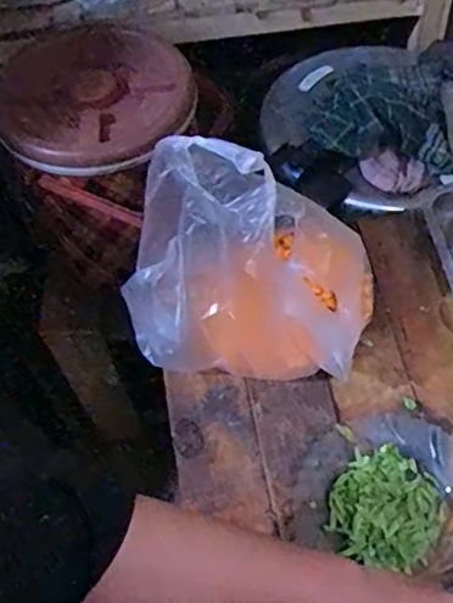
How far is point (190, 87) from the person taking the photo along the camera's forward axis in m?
1.014

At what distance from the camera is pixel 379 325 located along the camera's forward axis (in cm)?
75.4

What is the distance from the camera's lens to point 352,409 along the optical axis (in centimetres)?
70.2

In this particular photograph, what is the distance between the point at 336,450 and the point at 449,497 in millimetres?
119

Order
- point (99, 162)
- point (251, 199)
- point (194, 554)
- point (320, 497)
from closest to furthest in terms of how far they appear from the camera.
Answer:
point (194, 554) < point (251, 199) < point (320, 497) < point (99, 162)

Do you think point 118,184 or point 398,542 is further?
point 118,184

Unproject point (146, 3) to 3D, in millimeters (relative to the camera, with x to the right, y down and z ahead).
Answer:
(-125, -484, 1132)

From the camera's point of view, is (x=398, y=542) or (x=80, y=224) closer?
(x=398, y=542)

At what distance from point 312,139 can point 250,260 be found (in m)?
0.345

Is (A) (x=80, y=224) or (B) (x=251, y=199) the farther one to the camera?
(A) (x=80, y=224)

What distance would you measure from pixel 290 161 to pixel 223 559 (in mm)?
554

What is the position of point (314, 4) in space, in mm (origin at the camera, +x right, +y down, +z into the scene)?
(156, -512, 1174)

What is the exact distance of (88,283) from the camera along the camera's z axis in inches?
43.78

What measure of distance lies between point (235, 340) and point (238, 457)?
0.121m

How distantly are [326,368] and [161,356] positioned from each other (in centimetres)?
16.8

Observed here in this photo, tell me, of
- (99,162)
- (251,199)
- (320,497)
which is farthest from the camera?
(99,162)

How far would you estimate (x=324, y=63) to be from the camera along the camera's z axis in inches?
41.11

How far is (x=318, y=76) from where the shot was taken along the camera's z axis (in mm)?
1041

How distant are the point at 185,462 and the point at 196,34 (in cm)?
80.7

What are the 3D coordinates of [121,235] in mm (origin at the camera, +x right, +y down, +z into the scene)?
(-152, -96, 1031)

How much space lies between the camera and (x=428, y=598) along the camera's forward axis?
0.501 meters

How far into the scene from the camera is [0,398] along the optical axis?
1.218m

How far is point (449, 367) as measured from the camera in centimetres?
72.1
